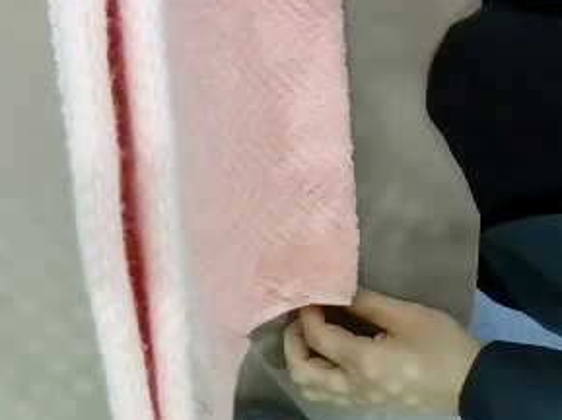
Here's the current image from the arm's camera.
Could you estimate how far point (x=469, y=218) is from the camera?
54.9 centimetres
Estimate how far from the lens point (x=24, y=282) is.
45.0 centimetres
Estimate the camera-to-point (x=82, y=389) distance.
47.1 centimetres
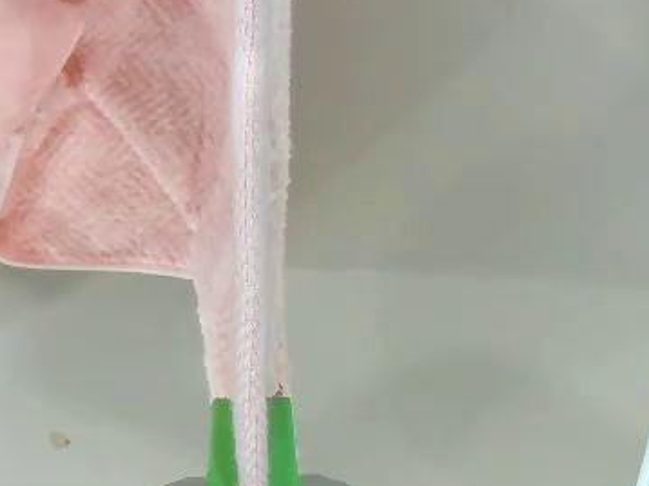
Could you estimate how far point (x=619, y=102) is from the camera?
42.5 centimetres
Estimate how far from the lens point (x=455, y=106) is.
43.8 centimetres
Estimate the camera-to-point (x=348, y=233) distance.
46.4 centimetres
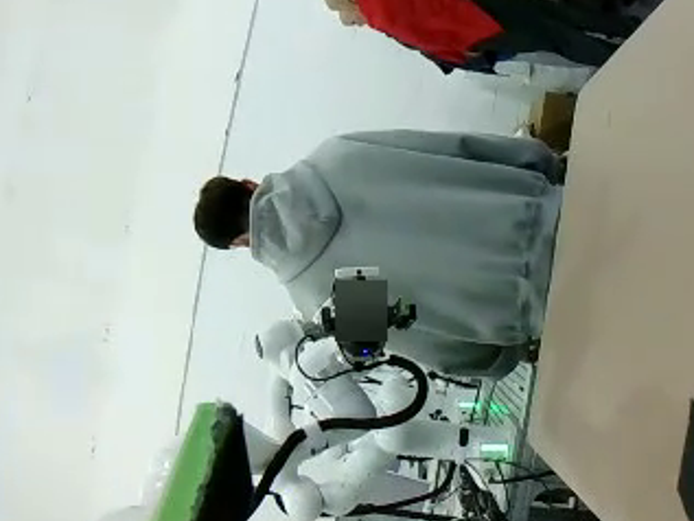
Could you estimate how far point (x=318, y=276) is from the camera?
188.7 centimetres
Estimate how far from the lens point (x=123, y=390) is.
466.0 centimetres
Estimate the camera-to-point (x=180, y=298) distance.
467.2 centimetres
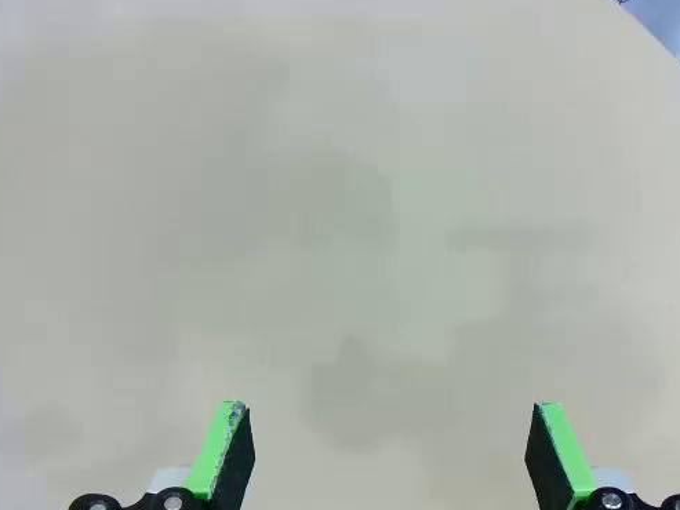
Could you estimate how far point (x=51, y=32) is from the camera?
26.3 centimetres
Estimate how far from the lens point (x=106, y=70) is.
26.2 centimetres
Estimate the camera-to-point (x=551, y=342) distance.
26.1 centimetres
